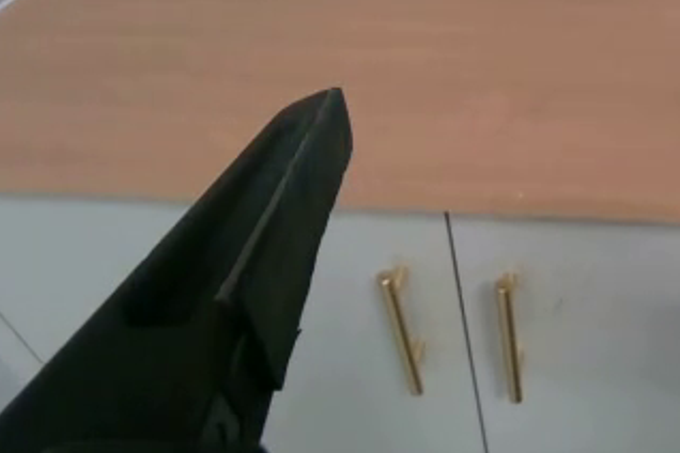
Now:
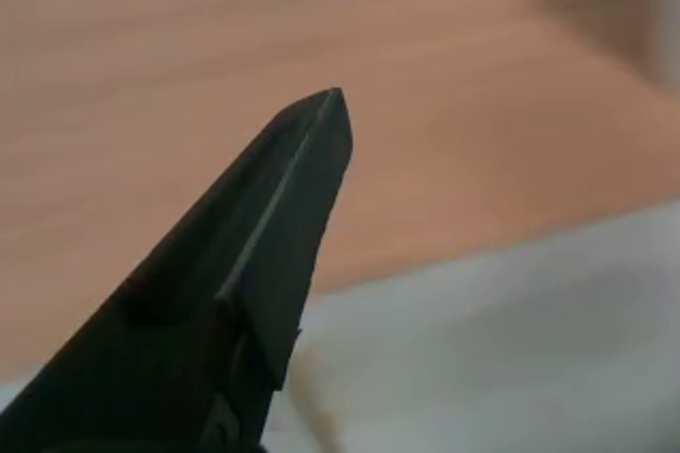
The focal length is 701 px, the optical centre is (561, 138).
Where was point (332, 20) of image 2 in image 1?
out of view
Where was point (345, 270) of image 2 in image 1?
[580, 200]
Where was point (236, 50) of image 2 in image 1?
out of view
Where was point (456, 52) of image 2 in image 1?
out of view
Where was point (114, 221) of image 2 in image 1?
[387, 102]
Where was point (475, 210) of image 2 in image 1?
out of view
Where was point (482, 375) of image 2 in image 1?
[676, 371]
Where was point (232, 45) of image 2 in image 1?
out of view
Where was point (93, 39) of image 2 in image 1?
out of view
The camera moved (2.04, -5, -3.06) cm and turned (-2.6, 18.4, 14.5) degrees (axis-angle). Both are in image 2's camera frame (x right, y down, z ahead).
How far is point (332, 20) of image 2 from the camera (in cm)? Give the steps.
In image 1: out of view, so can't triangulate
Depth by eye ≈ 64.0 cm
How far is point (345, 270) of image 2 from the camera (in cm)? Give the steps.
In image 1: (580, 200)
Lens distortion: small
Without the rotation = (580, 200) rotated by (2.6, -18.4, -14.5) degrees = (363, 192)
Parallax in y = 192 − 270 = -78 px
Pixels from centre = 192 − 138 = 54 px
Depth = (focal length × move down − pixels from centre × move ahead) ÷ parallax = (701 × (-5) − 54 × (-3.06)) ÷ (-78) = (-3505 − (-165.24)) ÷ (-78) = -3339.76 ÷ (-78) = 42.8 cm
